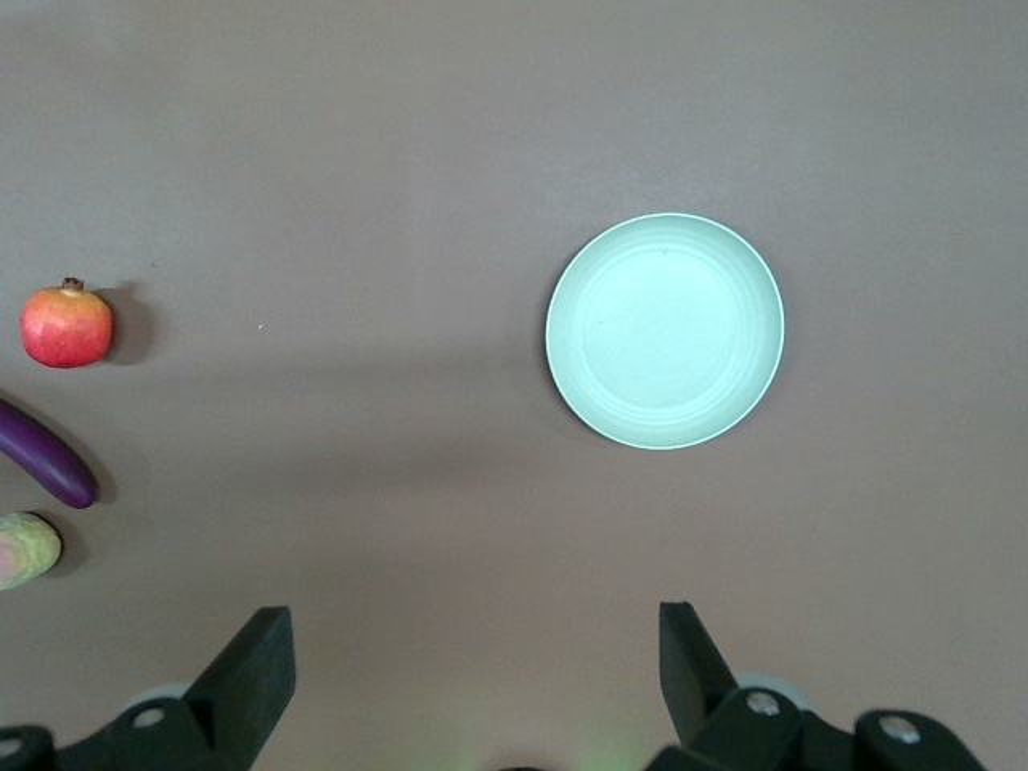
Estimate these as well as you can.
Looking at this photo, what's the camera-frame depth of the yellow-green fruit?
Roughly 635 millimetres.
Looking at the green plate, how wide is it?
Roughly 223 millimetres.
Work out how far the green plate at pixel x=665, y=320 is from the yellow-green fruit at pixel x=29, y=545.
Roughly 686 millimetres.
